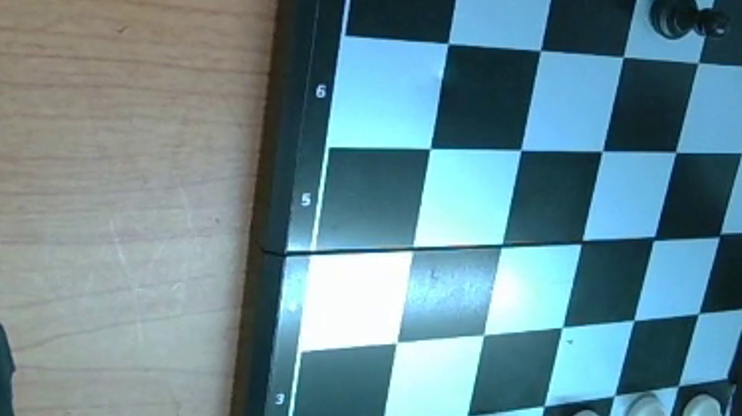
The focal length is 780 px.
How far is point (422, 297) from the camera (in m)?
0.24
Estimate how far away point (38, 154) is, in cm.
20.5
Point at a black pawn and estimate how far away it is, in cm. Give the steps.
Pixel: (677, 14)
Endpoints: (651, 14), (727, 14)
Size in pixels = 727 - 651 = 76 px
Actual size ~ 2.3 cm
Distance from the camera = focal length * actual size / size in pixels = 780 * 2.3 / 76 = 23.6 cm
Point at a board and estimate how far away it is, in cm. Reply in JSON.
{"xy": [536, 208], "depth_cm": 25.0}
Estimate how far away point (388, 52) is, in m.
0.22
